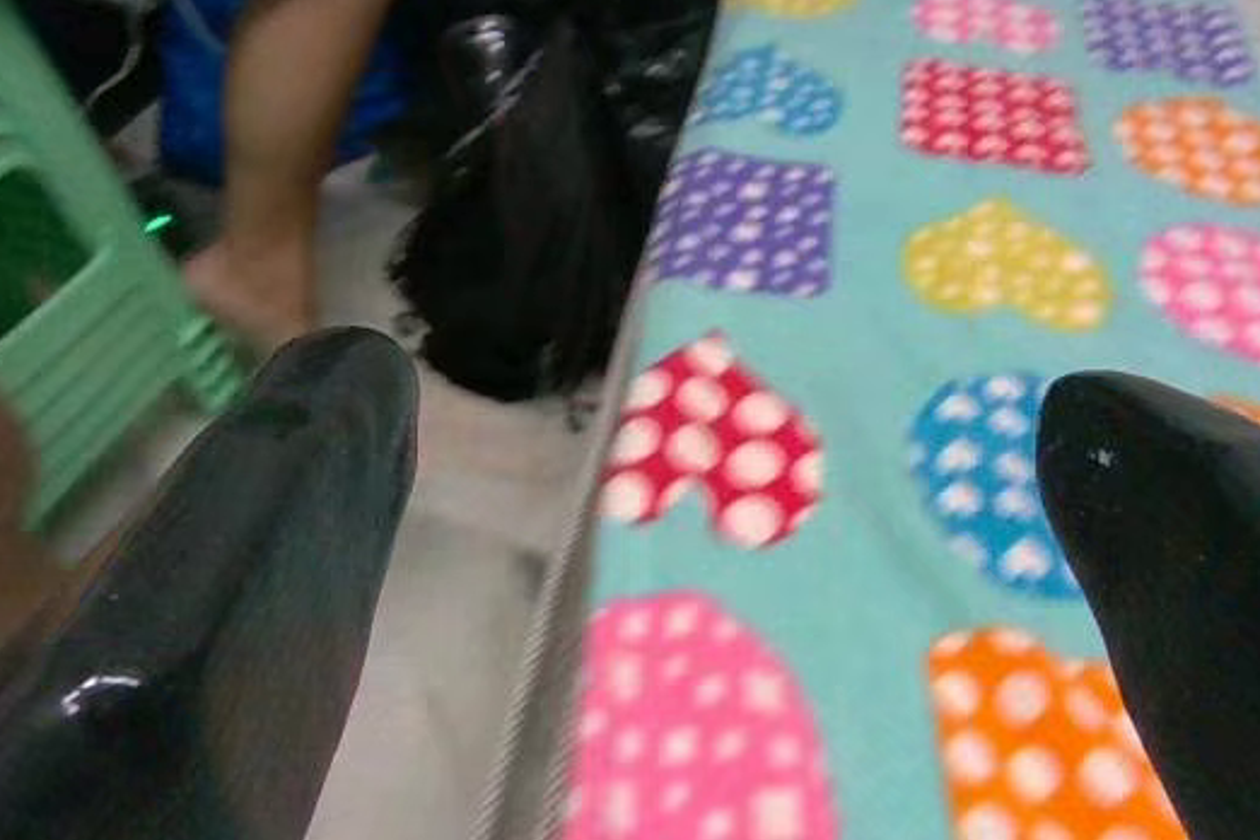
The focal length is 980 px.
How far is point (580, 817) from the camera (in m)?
0.359
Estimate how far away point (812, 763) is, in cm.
38.6
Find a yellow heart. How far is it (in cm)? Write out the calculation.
Location: (983, 259)
Edge pixels: (905, 244), (1105, 275)
Size in the image = √((1105 − 905)² + (275 − 244)²) = 202 px
Real size ≈ 12.5 cm
Distance = focal length × real size ÷ size in the image = 980 × 12.5 ÷ 202 = 60.6 cm
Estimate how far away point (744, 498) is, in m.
0.475
